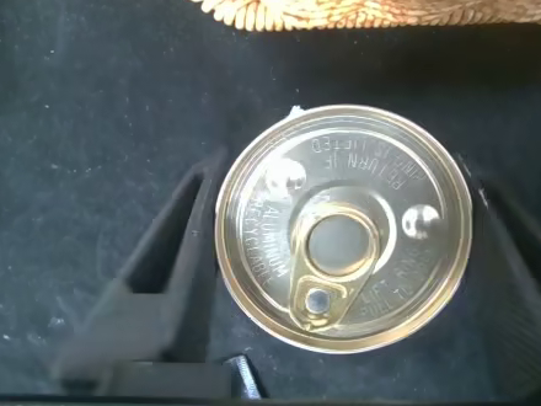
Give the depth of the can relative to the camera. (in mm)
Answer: Approximately 108 millimetres.
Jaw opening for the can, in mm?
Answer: Approximately 71 millimetres.
